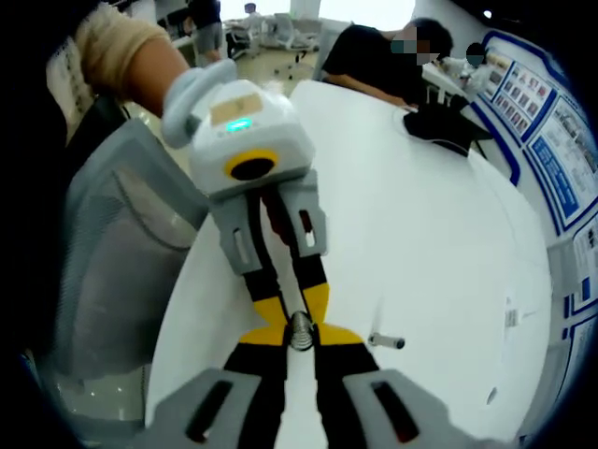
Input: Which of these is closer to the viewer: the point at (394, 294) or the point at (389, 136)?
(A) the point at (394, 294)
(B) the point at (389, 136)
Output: A
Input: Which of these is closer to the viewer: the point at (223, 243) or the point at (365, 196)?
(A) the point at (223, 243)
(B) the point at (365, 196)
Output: A
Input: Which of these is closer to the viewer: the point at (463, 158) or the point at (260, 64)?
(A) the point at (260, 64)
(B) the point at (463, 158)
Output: B
